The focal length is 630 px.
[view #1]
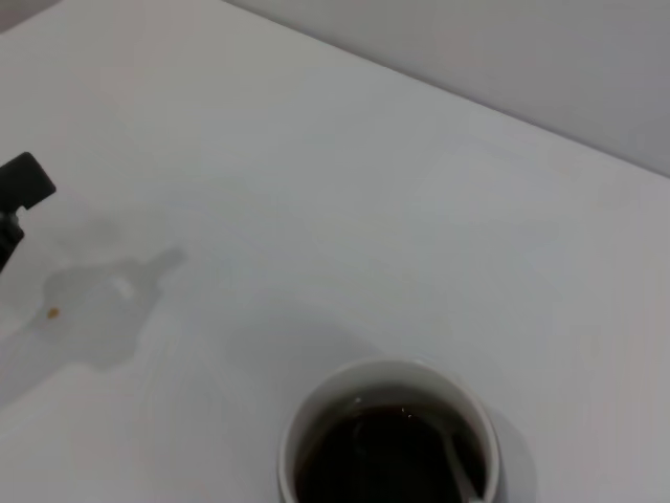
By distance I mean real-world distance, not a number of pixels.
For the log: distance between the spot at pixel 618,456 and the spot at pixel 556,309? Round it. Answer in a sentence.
The straight-line distance between the spot at pixel 618,456 and the spot at pixel 556,309 is 0.08 metres.
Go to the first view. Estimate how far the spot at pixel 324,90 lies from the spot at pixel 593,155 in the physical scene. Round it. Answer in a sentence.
In the real scene, the spot at pixel 593,155 and the spot at pixel 324,90 are separated by 0.21 metres, point to point.
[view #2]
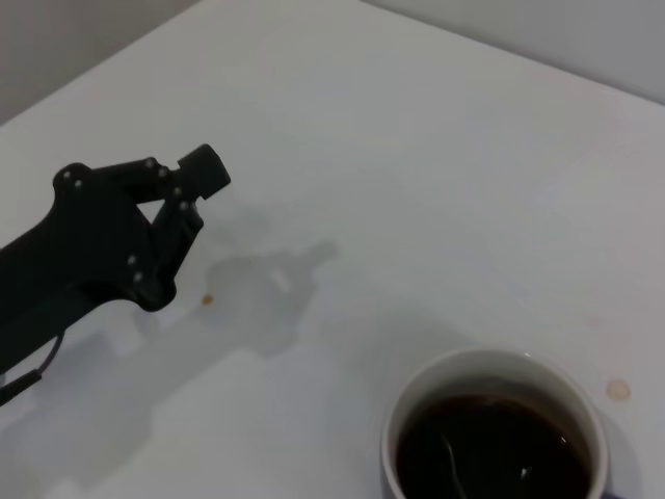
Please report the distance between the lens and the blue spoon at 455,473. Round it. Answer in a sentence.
Measured from the camera, the blue spoon at 455,473 is 0.30 metres away.
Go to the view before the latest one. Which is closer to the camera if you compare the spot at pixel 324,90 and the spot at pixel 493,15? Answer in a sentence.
Of the spot at pixel 324,90 and the spot at pixel 493,15, the camera is closer to the spot at pixel 493,15.
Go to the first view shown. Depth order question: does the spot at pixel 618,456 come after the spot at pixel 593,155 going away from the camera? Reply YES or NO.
NO.
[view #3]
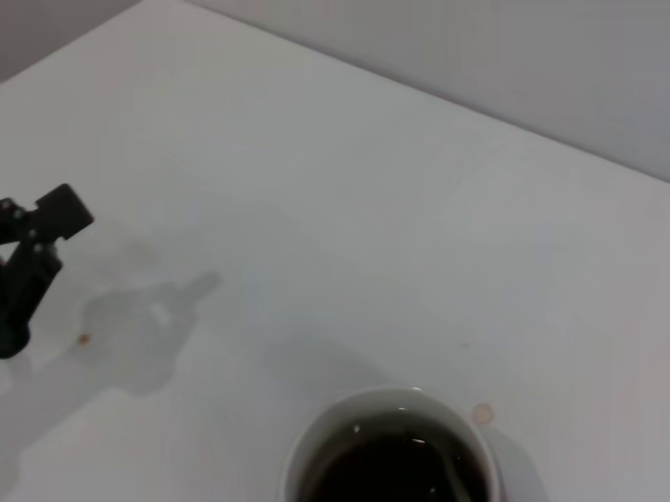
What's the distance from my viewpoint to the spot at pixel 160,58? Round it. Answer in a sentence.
Seen from the camera, the spot at pixel 160,58 lies at a depth of 0.60 metres.
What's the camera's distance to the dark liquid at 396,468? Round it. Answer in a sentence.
The range from the camera to the dark liquid at 396,468 is 0.29 metres.
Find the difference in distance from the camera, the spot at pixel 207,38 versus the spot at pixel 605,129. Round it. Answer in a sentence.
The depth gap between the spot at pixel 605,129 and the farther spot at pixel 207,38 is 0.19 metres.
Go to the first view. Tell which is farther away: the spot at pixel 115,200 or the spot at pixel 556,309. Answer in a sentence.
Out of the spot at pixel 115,200 and the spot at pixel 556,309, the one further from the camera is the spot at pixel 115,200.
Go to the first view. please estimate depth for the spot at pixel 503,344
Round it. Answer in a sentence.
The camera sees the spot at pixel 503,344 at a depth of 0.35 metres.
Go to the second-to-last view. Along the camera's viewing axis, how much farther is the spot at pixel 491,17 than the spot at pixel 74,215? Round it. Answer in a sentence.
The distance from the camera to the spot at pixel 491,17 exceeds that to the spot at pixel 74,215 by 0.21 metres.
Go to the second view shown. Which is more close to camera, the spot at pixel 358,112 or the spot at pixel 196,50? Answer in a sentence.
Between the spot at pixel 358,112 and the spot at pixel 196,50, the one closer to the camera is the spot at pixel 358,112.
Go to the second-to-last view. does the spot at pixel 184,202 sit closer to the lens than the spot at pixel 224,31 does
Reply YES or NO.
YES.
